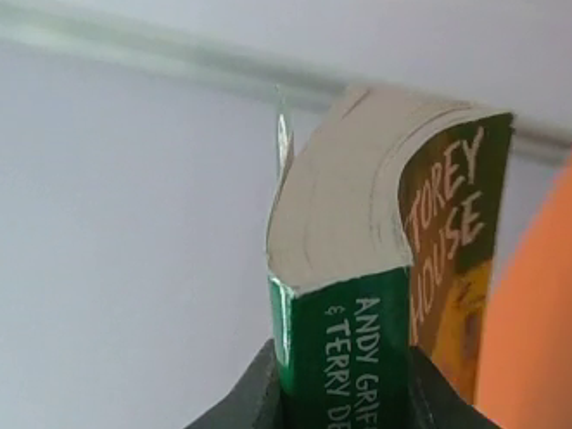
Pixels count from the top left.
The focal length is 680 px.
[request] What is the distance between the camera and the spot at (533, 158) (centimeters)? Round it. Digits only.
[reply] 62
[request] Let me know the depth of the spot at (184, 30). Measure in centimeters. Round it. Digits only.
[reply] 60
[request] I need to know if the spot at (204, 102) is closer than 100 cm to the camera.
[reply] yes
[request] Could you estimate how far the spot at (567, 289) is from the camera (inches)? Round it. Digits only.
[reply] 12
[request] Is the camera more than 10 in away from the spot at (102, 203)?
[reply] yes
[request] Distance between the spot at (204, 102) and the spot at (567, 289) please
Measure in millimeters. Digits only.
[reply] 405
